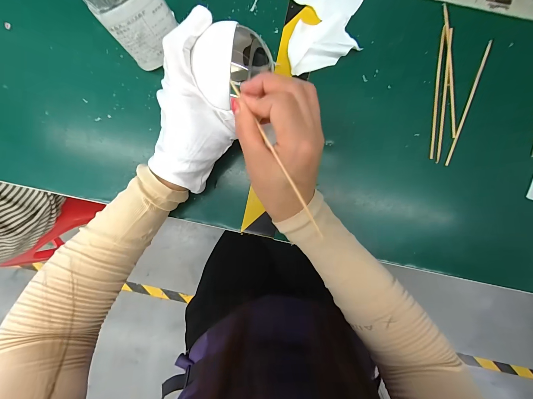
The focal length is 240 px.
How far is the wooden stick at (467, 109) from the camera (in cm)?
26.7
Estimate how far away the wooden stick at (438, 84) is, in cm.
26.7
